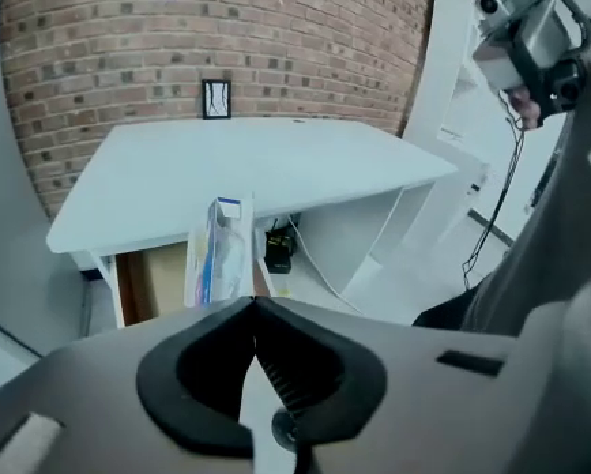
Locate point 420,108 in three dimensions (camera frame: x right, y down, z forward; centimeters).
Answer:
(91.1, -83.3, 119.7)

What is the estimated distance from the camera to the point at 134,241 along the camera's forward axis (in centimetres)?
21.0

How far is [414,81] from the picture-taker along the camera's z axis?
1174 millimetres

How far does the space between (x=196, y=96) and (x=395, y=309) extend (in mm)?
1384

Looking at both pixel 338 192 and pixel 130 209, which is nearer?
pixel 130 209

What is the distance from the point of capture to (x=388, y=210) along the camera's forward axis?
2.412ft

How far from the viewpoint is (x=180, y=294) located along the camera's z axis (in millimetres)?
422

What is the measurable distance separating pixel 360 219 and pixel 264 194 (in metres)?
0.611

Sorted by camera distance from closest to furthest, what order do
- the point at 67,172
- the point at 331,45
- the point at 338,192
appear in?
the point at 338,192, the point at 67,172, the point at 331,45

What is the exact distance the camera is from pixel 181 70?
1.578 feet

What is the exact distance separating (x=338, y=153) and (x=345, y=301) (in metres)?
0.790

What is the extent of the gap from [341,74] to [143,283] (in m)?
1.187

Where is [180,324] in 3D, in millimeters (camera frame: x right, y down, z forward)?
(-45, 38, 75)

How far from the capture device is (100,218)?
0.206 m

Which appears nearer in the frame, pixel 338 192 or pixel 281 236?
pixel 338 192

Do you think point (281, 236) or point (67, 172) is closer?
point (67, 172)

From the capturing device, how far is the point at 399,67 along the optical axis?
1020 mm

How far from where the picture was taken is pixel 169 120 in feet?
1.888

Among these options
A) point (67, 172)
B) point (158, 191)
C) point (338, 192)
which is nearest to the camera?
point (158, 191)

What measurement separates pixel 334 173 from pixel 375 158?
0.232m

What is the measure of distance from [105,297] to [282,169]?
3.308 ft

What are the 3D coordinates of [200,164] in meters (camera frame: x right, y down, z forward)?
(-0.192, -0.148, 0.372)

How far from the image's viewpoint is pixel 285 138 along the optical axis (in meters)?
0.590
